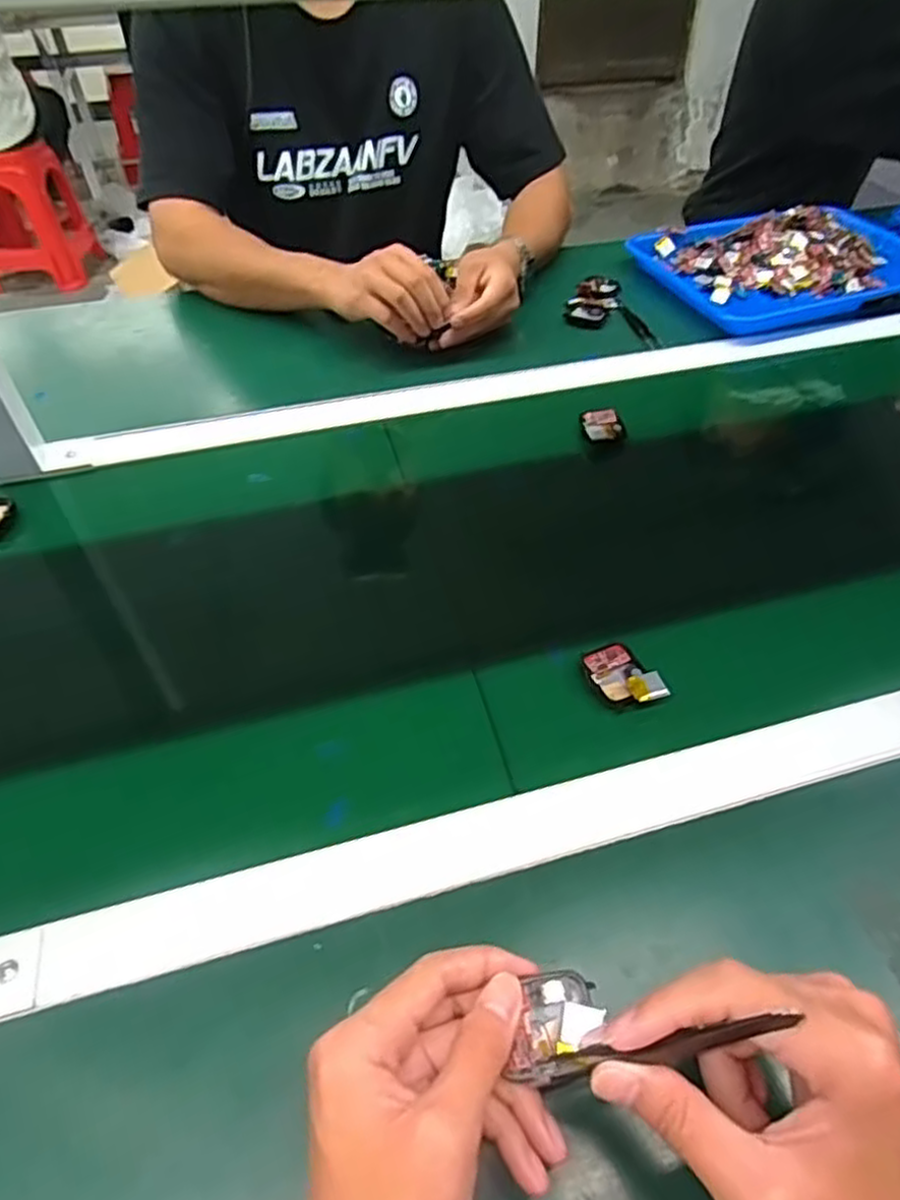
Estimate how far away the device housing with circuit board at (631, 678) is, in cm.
46.9
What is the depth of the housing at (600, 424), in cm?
65.3
